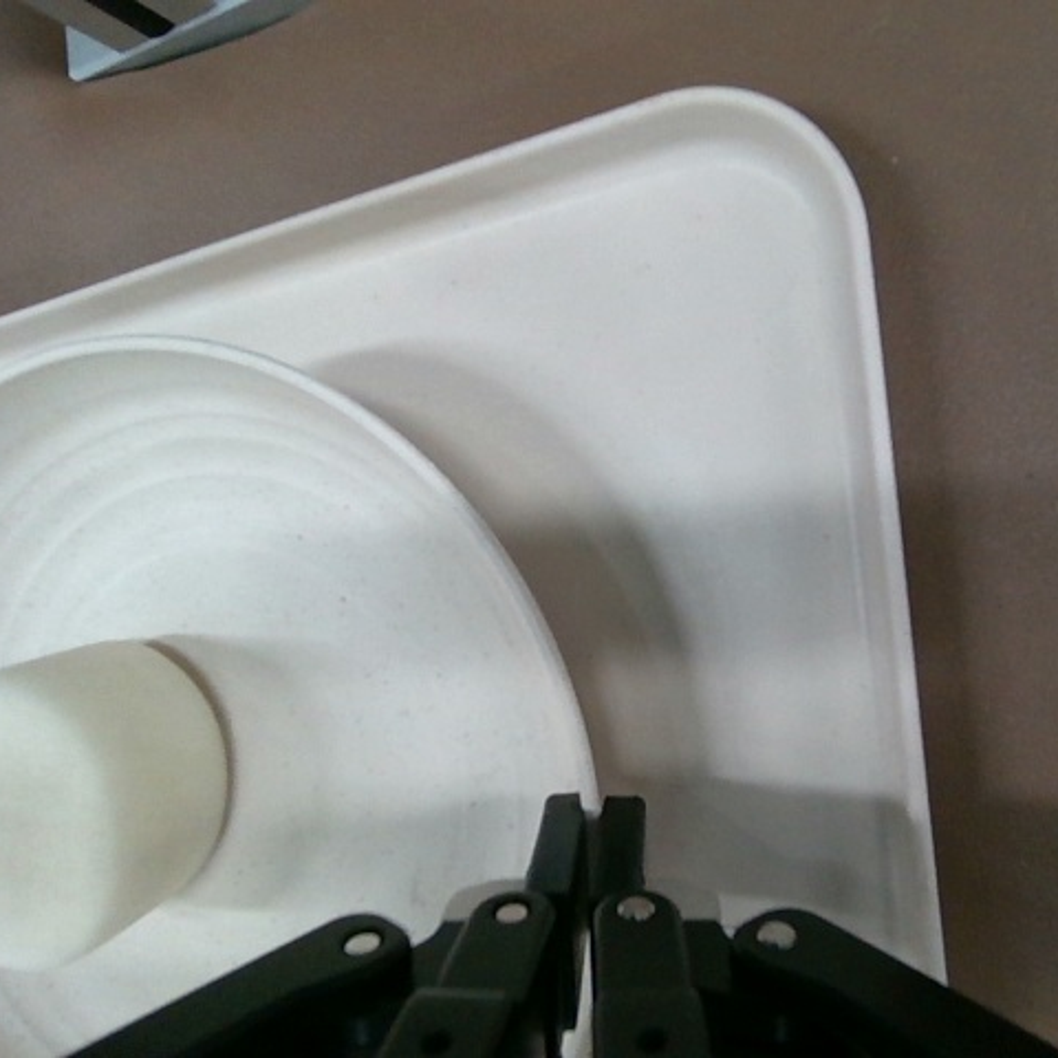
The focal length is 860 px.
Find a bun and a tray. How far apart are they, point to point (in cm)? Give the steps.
Bun: pixel (87, 805), depth ≈ 15.7 cm
Tray: pixel (713, 441), depth ≈ 16.3 cm
Difference in the image plane ≈ 13.5 cm
Depth difference = 16.3 − 15.7 = 0.6 cm
Total distance = √(difference in the image plane² + depth difference²) = √(13.5² + 0.6²) = 13.5 cm
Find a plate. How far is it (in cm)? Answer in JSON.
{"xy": [382, 640], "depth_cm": 17.1}
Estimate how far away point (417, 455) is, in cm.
14.2
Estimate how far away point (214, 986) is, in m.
0.101
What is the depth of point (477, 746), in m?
0.166
